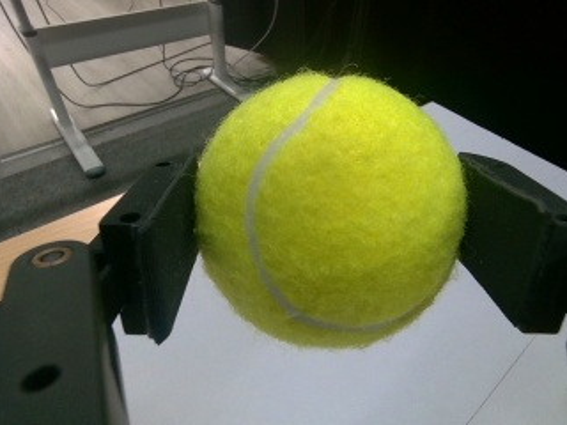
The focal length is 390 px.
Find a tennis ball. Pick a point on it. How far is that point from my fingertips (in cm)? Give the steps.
Where the fingertips would meet: pixel (317, 195), depth ≈ 10.8 cm
Tennis ball: pixel (330, 195), depth ≈ 8.4 cm
Forward = object depth - fingertip depth = 8.4 - 10.8 = -2.4 cm
Right of the fingertips ≈ 0.2 cm
Down from the fingertips ≈ 0.1 cm
Straight-line distance = √(forward² + right² + down²) = √((-2.4)² + 0.2² + 0.1²) = 2.4 cm
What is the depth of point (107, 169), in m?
1.494
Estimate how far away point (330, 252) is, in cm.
8.5
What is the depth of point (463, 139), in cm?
55.1
